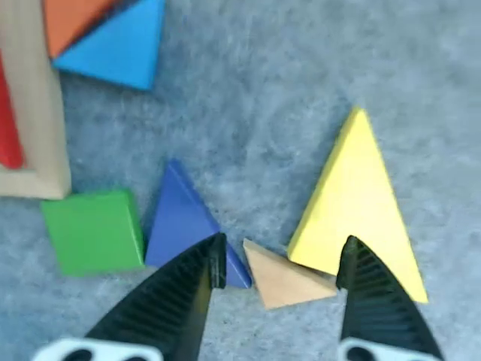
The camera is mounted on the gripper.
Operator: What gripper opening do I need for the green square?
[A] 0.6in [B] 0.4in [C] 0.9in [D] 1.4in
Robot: D
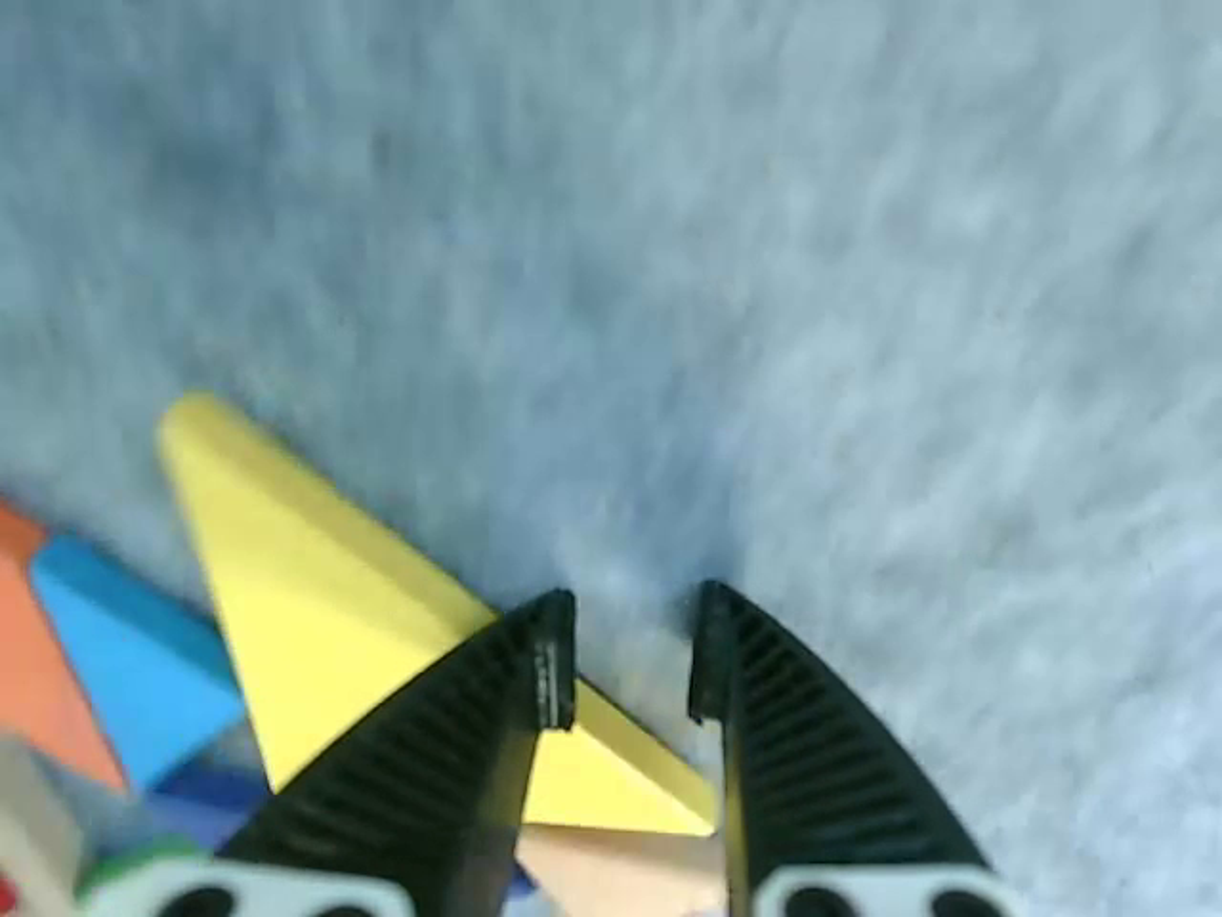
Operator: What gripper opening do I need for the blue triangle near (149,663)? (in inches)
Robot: 0.7in
